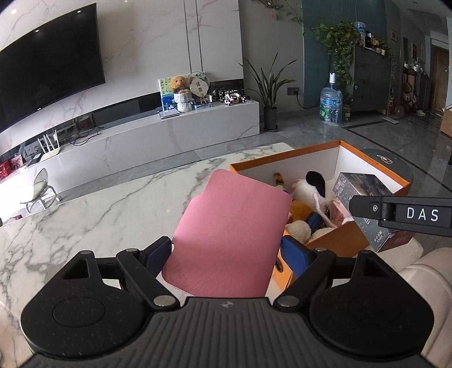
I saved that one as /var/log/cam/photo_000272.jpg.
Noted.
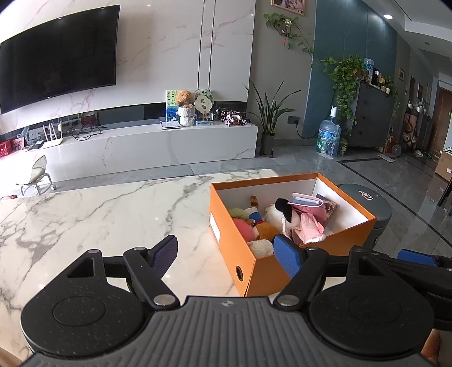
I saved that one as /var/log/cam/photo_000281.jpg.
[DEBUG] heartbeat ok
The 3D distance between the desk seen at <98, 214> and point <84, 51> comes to 1.43 meters.
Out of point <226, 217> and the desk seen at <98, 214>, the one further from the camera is the desk seen at <98, 214>.
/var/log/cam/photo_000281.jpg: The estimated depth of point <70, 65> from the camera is 1.05 meters.
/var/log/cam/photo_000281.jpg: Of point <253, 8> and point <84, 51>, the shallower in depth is point <84, 51>.
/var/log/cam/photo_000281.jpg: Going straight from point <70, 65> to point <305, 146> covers 2.52 meters.
